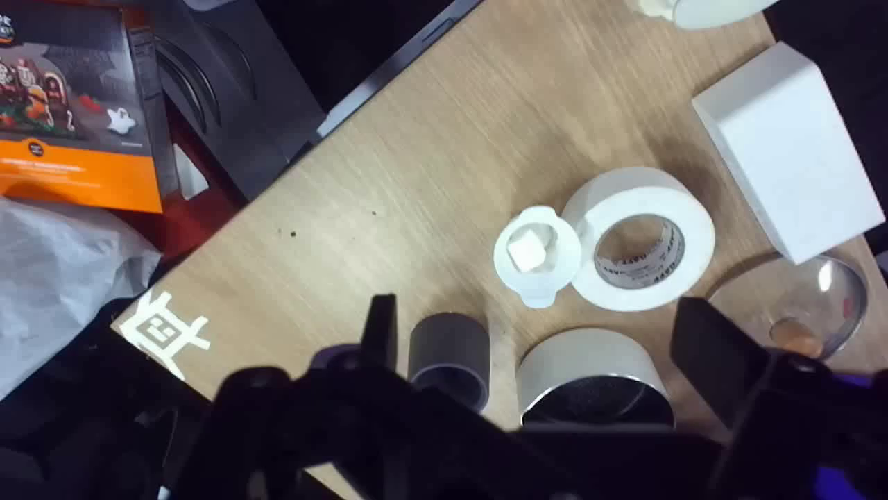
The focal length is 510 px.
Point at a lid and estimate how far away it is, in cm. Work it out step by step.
Pixel: (538, 242)
Edge pixels: (508, 287), (568, 224)
Size in pixels = sqrt((568 - 508)^2 + (287 - 224)^2) = 87 px
Actual size ≈ 8.0 cm
Distance = focal length * actual size / size in pixels = 510 * 8.0 / 87 = 46.9 cm
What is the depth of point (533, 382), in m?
0.562
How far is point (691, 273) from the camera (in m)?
0.484
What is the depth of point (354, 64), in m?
1.252
